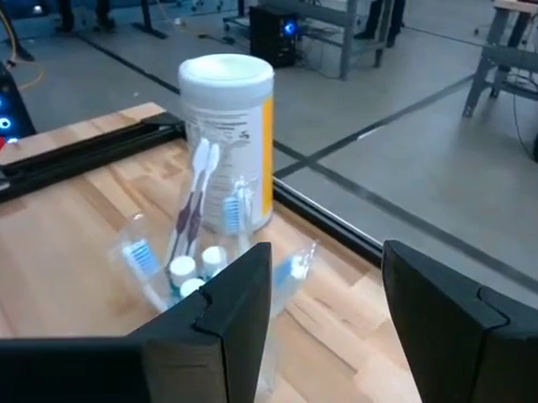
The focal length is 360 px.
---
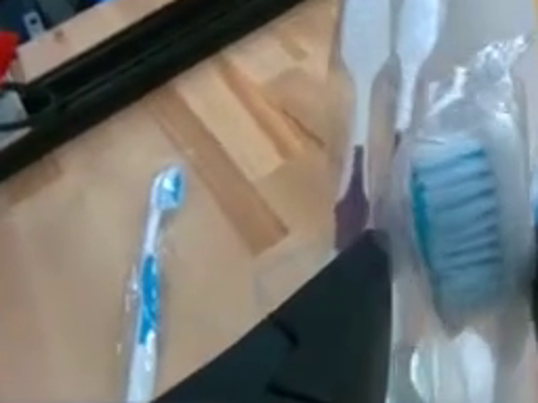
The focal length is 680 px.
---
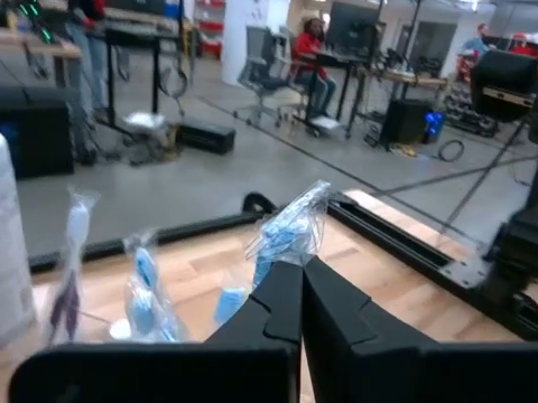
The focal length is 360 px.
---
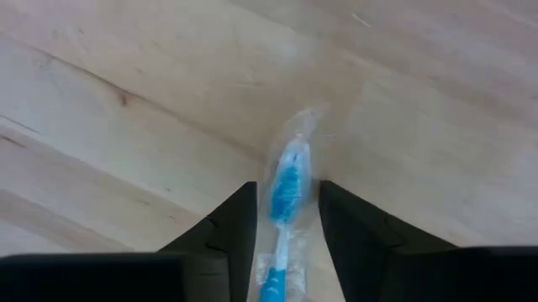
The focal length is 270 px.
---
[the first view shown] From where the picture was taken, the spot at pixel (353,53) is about 3.4 meters away.
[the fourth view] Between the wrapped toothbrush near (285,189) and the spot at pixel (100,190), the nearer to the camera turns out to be the wrapped toothbrush near (285,189).
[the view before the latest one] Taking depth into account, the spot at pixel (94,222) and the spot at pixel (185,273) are 1.9 meters apart.
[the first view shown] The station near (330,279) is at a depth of 0.4 meters.
